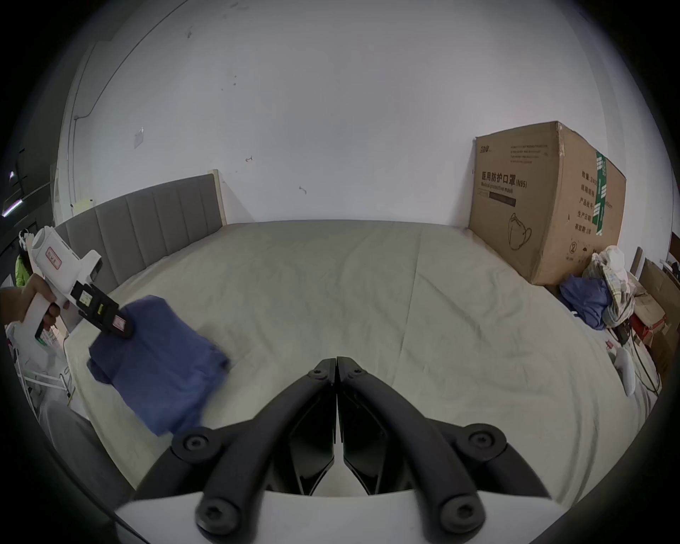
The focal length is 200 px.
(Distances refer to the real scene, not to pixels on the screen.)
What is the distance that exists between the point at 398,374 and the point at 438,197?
3.192ft

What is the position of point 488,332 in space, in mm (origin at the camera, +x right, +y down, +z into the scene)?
(274, 111, 297)

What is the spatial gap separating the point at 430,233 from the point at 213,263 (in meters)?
0.871

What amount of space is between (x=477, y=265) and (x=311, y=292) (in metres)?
0.506

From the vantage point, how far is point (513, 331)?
28.7 cm

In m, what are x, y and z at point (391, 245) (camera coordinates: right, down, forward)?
(0.181, -0.096, 0.687)

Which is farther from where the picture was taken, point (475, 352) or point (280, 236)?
point (280, 236)

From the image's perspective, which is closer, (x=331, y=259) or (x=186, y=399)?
(x=186, y=399)

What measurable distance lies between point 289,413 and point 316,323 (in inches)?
11.81

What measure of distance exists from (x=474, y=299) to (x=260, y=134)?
125.9cm

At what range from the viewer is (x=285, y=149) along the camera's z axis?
94.7 centimetres

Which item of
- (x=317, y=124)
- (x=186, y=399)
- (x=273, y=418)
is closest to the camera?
(x=273, y=418)

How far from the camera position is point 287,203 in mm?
1098

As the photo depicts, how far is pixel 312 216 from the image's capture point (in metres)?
1.110

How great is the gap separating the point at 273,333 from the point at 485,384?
0.351 meters

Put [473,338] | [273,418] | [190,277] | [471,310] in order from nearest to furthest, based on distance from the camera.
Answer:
[273,418]
[473,338]
[471,310]
[190,277]

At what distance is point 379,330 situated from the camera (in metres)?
0.333

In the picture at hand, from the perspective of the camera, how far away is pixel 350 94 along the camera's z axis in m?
0.754

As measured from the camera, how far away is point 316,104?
805 mm

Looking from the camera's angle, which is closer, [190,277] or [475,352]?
[475,352]

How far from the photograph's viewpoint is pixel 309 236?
0.805 metres

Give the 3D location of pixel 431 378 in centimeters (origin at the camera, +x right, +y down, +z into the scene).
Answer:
(12.8, 14.8, 23.9)

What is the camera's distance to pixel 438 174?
878 millimetres
